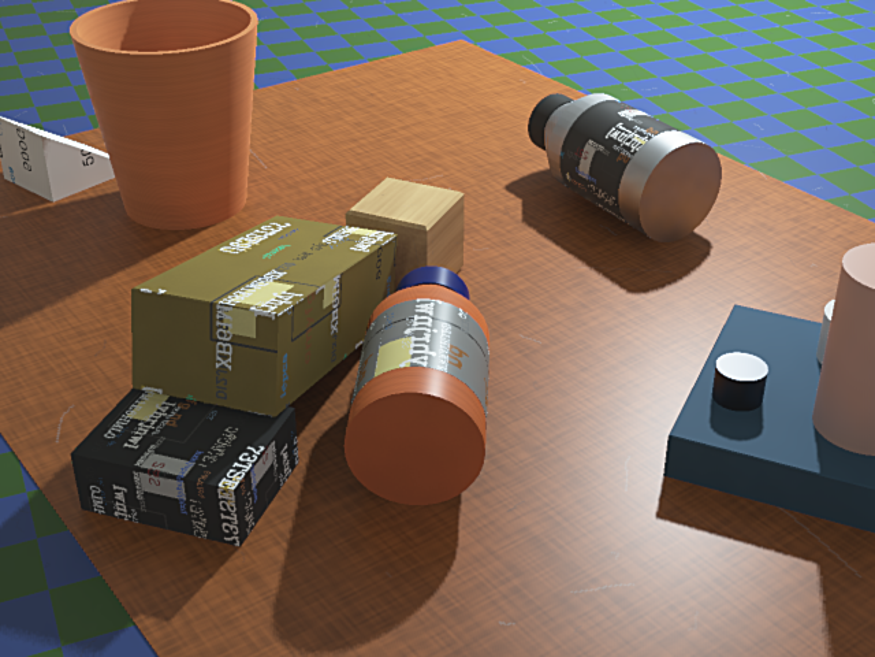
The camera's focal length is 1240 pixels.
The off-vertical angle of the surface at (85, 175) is 0°.
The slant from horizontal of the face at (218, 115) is 82°.
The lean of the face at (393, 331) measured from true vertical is 64°.
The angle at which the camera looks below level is 32°.
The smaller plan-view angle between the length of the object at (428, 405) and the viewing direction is 3°.
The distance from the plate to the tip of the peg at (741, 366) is 1.3 cm.
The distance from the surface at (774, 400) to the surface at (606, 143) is 18.2 cm.
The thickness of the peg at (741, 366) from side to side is 1.8 cm.
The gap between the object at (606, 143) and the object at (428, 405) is 11.4 cm.
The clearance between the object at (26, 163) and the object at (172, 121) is 2.0 cm.
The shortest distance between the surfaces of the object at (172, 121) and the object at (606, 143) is 14.3 cm.
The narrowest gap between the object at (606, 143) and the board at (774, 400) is 8.1 cm.
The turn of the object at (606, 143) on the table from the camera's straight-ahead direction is 32°.
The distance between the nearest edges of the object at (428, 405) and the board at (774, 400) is 6.3 cm.
